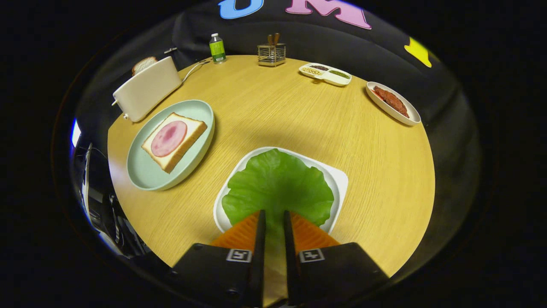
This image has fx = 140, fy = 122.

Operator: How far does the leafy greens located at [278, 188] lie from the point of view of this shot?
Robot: 6.2 inches.
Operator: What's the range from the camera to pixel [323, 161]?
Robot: 8.1 inches.
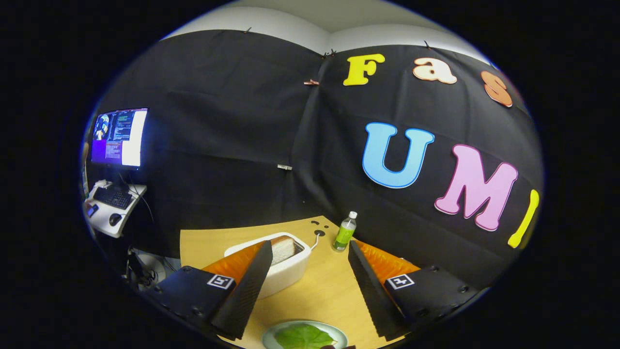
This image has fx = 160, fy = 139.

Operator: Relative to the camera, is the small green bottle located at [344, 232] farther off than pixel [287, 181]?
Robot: No.
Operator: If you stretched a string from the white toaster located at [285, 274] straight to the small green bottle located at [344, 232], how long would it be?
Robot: 13.1 inches.
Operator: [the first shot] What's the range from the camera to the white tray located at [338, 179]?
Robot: 6.9 inches.
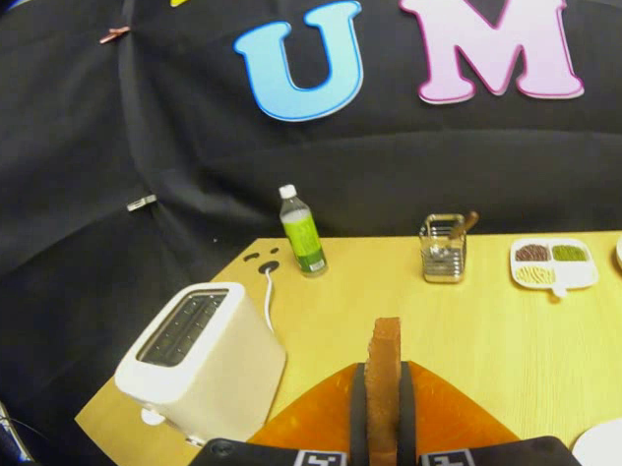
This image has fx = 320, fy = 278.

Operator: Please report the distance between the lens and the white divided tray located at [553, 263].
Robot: 17.2 inches.
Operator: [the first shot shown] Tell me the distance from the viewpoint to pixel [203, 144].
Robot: 7.0 inches.
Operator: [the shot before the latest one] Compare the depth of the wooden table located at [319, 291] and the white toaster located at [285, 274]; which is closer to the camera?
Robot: The white toaster.
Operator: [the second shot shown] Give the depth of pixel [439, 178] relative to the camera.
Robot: 18.7 inches.
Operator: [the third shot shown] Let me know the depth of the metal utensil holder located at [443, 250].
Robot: 20.5 inches.
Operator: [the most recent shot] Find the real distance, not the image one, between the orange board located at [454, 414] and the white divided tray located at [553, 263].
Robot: 19.9 inches.
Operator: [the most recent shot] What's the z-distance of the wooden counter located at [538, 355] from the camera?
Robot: 12.5 inches.
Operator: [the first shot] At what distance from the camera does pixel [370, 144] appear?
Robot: 8.7 inches.
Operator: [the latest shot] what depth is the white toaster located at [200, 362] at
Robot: 10.5 inches.
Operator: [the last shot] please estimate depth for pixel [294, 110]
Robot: 28.2 inches.
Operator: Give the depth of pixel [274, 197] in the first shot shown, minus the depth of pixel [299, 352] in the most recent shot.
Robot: -12.7 inches.
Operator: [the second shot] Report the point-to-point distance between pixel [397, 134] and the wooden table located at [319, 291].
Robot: 29.5 inches.
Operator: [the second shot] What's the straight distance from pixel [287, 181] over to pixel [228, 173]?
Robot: 16.2 inches.
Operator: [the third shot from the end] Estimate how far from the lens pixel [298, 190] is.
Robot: 6.1 inches.
